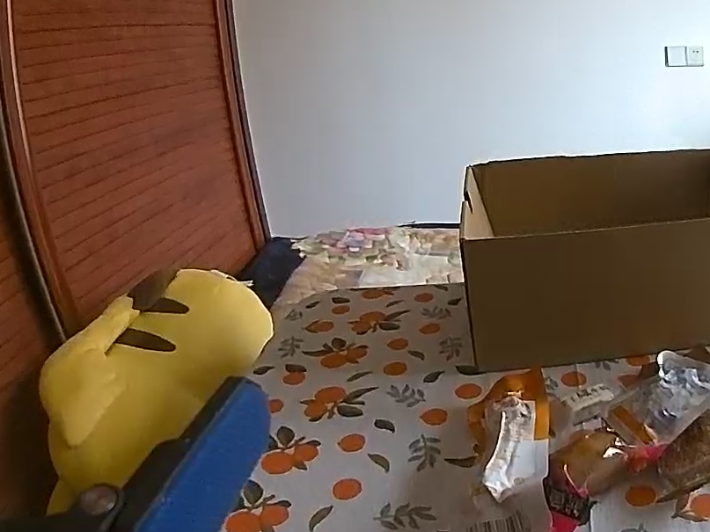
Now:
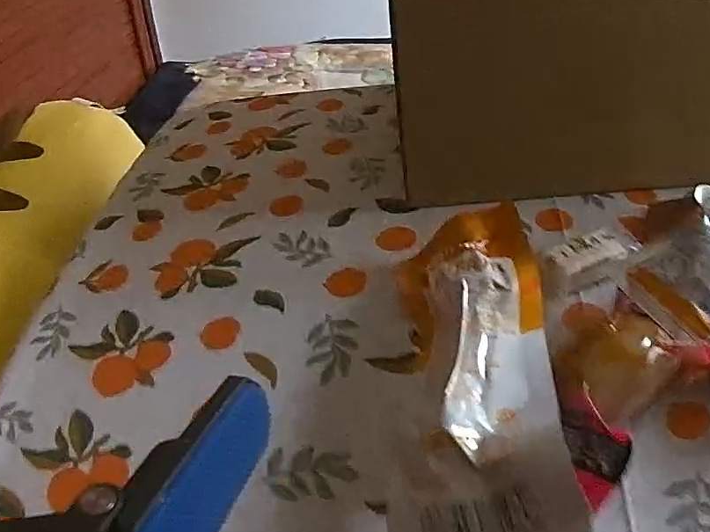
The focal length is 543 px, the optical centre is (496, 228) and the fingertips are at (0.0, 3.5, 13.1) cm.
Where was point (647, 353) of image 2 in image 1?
[606, 451]
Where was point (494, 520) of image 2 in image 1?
[506, 530]
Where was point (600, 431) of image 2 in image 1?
[572, 491]
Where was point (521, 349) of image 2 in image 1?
[533, 448]
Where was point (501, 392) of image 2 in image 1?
[518, 469]
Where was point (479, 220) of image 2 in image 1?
[518, 378]
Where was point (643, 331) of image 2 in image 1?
[607, 439]
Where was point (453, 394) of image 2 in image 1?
[490, 468]
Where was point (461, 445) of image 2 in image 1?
[491, 492]
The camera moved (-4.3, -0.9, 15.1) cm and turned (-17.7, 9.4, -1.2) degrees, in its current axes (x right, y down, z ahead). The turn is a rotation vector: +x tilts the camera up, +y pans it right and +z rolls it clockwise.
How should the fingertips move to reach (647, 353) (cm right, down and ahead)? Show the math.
Same point in image 1: (606, 451)
Lens distortion: noticeable, but triangulation still works here
Without the rotation = (606, 451) rotated by (17.7, -9.4, 1.2) degrees = (508, 271)
Disparity in x = 508 - 647 = -139 px
Pixels from centre = 508 - 496 = 12 px
Depth = (focal length * move right - pixels from centre * move ahead) / disparity = (543 * (-4.3) - 12 * 15.1) / (-139) = (-2334.9 - 181.2) / (-139) = -2516.1 / (-139) = 18.1 cm
Right of the camera ≈ 5.3 cm
Down from the camera ≈ 4.4 cm
From the fingertips = (right, down, depth) - fingertips = (5.3, 4.4, 18.1) - (0.0, 3.5, 13.1) = (5.3, 0.9, 5.0) cm
Between the fingers? no
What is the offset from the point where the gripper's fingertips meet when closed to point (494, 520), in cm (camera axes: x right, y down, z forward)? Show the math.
Same point in image 1: (506, 530)
Lens distortion: too large to triangulate
Depth ≈ 14.1 cm
Right of the camera ≈ -0.1 cm
Down from the camera ≈ 8.5 cm
From the fingertips = (right, down, depth) - fingertips = (-0.1, 8.5, 14.1) - (0.0, 3.5, 13.1) = (-0.1, 5.0, 1.0) cm
Between the fingers? no
